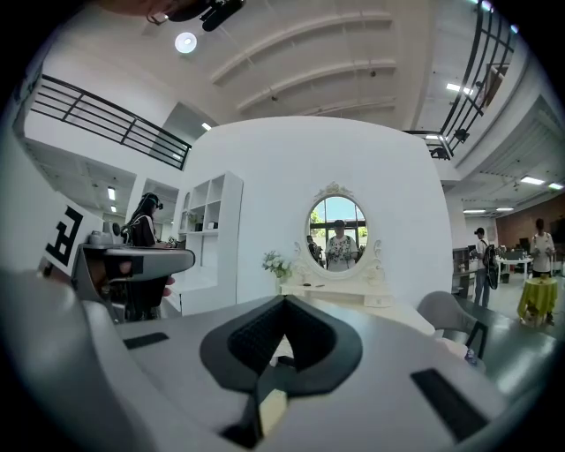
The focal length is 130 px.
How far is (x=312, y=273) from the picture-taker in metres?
0.901

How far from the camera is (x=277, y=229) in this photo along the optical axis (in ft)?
3.539

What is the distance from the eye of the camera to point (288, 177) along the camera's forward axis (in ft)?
3.601

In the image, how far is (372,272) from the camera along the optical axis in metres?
0.731

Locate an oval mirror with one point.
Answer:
(335, 232)

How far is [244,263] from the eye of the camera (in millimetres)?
1193

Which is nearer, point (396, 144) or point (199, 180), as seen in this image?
point (396, 144)

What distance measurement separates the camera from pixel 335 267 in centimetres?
85.4

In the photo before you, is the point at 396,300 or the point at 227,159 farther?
the point at 227,159

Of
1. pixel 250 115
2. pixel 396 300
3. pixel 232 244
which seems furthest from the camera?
pixel 250 115

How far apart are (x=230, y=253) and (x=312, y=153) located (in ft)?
3.845

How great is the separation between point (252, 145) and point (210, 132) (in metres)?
1.469

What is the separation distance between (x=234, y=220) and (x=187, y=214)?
2.256 ft

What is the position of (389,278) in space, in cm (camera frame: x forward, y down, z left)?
(68.2, 30.6, -65.0)

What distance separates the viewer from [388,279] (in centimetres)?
68.3

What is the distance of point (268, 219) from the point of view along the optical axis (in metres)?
1.132

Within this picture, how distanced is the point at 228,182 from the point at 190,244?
880 millimetres

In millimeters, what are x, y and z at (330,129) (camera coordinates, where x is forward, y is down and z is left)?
(993, -891, -402)
